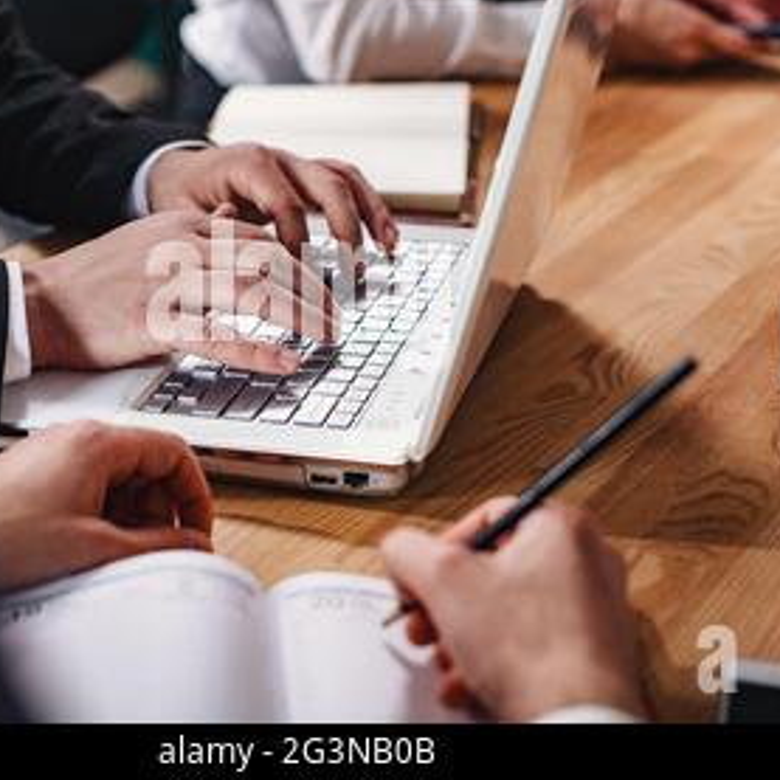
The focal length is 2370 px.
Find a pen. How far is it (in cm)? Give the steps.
Position in the image: (570, 466)
Edges: (384, 626), (694, 359)
Span in the image = sqrt((694 - 384)^2 + (626 - 359)^2) = 409 px
True span: about 18.3 cm
Depth = focal length * true span / span in the image = 2370 * 18.3 / 409 = 106.0 cm
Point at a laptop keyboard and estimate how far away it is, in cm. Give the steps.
Position in the image: (322, 364)
Edges: (147, 412), (466, 246)
Span in the image = sqrt((466 - 147)^2 + (412 - 246)^2) = 360 px
True span: about 19.0 cm
Depth = focal length * true span / span in the image = 2370 * 19.0 / 360 = 125.1 cm
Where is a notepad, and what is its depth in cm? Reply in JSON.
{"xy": [212, 649], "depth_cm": 101.9}
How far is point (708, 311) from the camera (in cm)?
140.1
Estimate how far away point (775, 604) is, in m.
1.111
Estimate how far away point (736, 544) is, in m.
1.155
